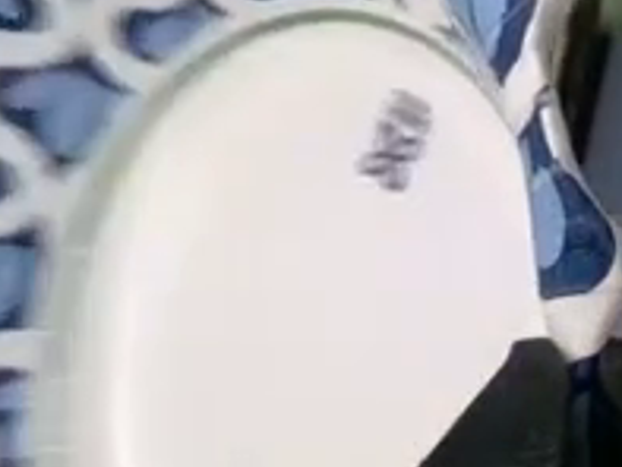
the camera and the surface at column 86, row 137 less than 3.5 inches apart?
No.
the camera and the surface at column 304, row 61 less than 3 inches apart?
No.
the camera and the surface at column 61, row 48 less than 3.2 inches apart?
No.
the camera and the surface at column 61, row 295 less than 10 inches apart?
Yes.
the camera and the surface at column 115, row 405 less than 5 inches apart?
No.
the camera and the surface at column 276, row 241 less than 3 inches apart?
No.
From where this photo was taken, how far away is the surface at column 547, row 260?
4.0 inches.
